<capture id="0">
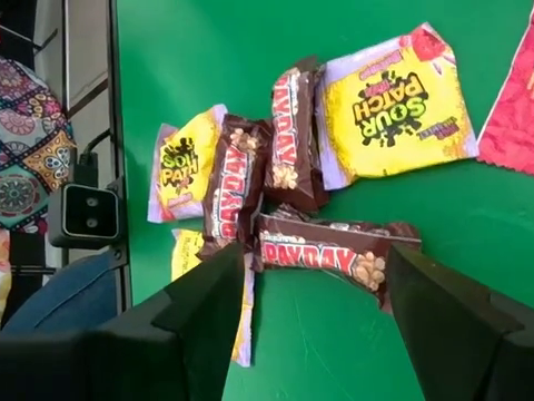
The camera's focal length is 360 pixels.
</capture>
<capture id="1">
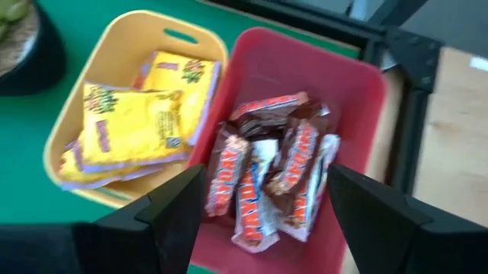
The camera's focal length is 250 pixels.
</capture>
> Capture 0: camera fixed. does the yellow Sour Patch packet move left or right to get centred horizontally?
left
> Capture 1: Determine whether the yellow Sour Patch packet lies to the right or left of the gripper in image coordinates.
left
